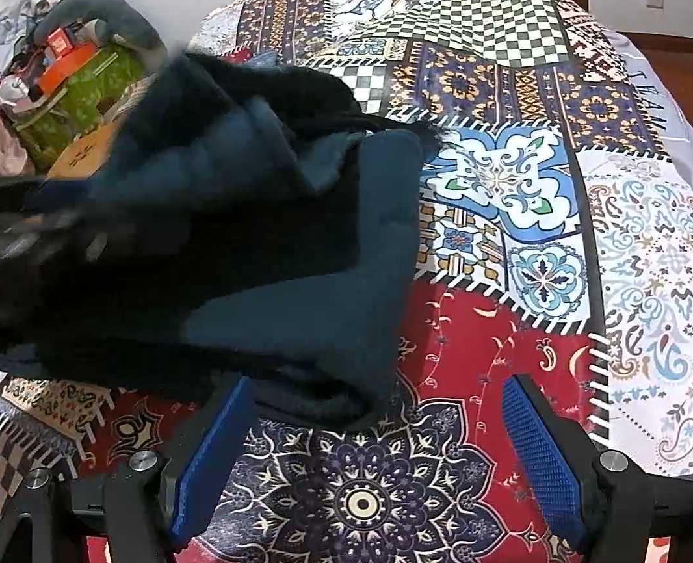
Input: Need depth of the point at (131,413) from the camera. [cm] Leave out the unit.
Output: 16.1
